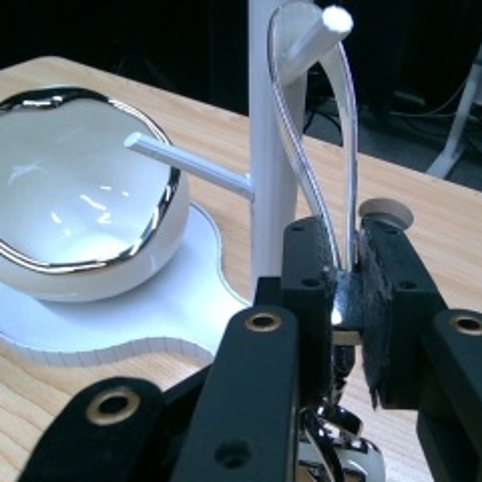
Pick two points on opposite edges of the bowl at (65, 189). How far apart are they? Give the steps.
Physical size ~ 13.0 cm
Edge pixels: (6, 101), (131, 288)
Apparent size = sqrt((131 - 6)**2 + (288 - 101)**2) = 225 px
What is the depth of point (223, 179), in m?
0.173
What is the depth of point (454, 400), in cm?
6.3
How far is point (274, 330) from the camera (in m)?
0.071
